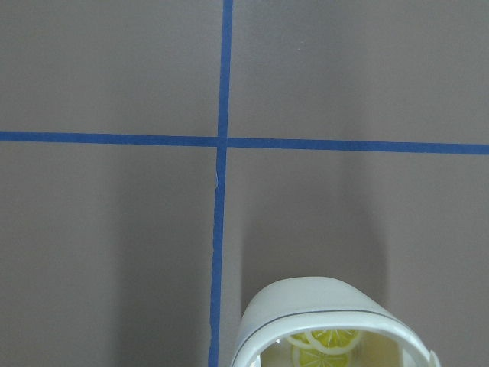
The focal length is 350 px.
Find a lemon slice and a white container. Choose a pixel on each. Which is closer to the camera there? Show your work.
Lemon slice: at (335, 340), depth ≈ 33.2 cm
White container: at (296, 305), depth ≈ 23.9 cm
Comparison: 23.9 < 33.2
Closer to the camera: white container
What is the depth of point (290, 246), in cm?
35.3
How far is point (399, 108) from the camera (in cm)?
35.5
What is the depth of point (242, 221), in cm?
35.5
